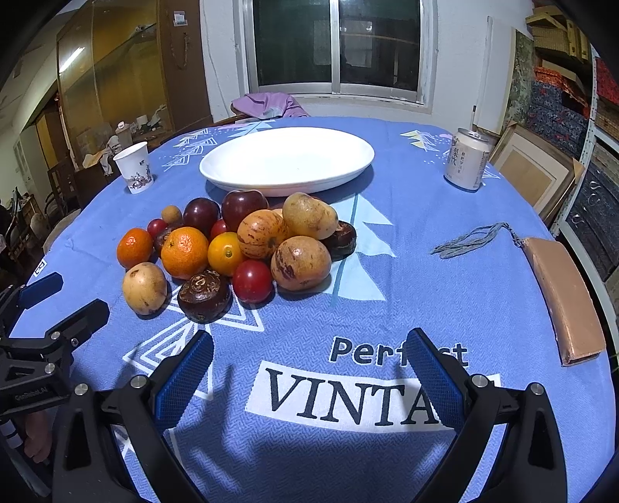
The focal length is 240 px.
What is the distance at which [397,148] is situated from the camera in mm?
414

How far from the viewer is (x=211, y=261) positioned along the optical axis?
7.24 inches

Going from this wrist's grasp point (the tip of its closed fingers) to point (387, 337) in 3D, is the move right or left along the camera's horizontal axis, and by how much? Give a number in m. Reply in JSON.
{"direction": "right", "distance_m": 0.052}

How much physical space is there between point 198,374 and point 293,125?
58.4cm

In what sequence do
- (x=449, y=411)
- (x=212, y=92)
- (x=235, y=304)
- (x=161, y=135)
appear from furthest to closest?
(x=212, y=92) > (x=161, y=135) > (x=235, y=304) > (x=449, y=411)

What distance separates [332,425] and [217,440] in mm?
69

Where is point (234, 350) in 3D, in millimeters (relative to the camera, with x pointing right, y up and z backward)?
(-53, -60, -152)

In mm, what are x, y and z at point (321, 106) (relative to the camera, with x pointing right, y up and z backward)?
(64, 948, -1211)

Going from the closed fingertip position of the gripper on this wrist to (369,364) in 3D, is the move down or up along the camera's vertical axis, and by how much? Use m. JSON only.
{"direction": "down", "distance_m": 0.029}

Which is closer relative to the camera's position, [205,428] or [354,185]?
[205,428]

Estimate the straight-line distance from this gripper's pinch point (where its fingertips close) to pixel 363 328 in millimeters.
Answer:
49

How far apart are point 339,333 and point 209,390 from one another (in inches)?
3.81

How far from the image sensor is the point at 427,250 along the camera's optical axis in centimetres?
21.5

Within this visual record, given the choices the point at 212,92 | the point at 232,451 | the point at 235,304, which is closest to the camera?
the point at 232,451

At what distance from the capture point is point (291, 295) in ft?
0.602

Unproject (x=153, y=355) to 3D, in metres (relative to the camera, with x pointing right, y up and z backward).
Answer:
(-0.121, -0.070, -0.145)

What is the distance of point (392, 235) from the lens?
231 mm

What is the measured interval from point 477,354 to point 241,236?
0.197 metres

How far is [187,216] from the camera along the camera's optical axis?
0.209 metres

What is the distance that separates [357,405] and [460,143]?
1.170ft

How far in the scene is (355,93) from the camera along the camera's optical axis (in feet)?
3.899

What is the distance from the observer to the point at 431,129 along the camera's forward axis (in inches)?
20.65

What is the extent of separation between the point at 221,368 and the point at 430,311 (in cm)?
15.8

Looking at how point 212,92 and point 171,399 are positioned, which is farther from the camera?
point 212,92

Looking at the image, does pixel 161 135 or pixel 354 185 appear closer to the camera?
pixel 354 185

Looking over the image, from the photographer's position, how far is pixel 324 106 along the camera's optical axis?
3.959ft

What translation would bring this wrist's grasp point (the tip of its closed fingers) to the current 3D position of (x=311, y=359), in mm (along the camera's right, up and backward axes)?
(-1, -26, -18)
